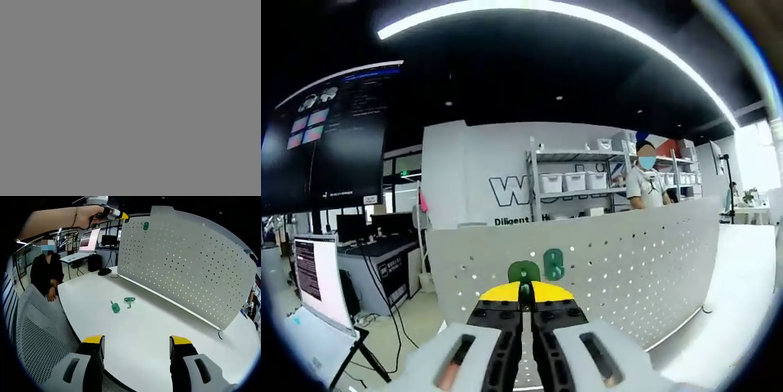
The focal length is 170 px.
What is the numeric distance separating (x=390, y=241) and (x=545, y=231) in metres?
2.70

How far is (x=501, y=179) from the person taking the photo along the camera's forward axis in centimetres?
270.2

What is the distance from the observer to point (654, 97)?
6.178ft

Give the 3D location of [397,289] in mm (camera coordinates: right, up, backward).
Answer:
(-1569, -1096, -1517)

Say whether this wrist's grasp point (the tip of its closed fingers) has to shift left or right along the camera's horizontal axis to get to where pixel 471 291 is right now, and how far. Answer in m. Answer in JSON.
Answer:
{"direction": "left", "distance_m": 0.068}

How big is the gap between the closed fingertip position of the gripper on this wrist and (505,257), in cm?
8.6

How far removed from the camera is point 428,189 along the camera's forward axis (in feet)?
7.92

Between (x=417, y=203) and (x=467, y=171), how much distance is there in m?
0.95

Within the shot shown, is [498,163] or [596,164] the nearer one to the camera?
[498,163]

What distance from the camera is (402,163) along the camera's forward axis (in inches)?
114.93

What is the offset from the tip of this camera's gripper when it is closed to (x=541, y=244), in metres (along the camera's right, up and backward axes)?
(0.026, -0.002, -0.085)

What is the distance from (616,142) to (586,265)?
2.87 metres

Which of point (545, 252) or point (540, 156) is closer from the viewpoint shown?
point (545, 252)

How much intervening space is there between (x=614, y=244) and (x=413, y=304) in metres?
2.44

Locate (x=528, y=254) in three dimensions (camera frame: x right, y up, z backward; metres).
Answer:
(0.006, -0.066, -0.208)

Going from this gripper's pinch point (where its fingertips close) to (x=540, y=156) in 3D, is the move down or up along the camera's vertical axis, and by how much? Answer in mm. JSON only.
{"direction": "up", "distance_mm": 680}

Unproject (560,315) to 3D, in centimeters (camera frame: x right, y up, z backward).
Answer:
(1.6, -5.0, -6.3)

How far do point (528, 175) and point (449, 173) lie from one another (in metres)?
1.27

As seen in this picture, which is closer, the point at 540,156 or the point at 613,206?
the point at 540,156

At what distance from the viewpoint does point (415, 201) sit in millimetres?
2928

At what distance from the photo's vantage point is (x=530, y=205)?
8.947 feet

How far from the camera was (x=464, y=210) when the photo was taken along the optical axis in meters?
2.49

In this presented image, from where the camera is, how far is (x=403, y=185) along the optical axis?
9.637 ft

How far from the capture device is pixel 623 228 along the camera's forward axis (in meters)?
0.22

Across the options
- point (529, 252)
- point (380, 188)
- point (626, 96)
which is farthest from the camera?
point (626, 96)

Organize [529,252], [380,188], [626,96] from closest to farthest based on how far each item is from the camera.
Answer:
1. [529,252]
2. [380,188]
3. [626,96]

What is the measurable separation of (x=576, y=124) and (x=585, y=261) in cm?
322.0
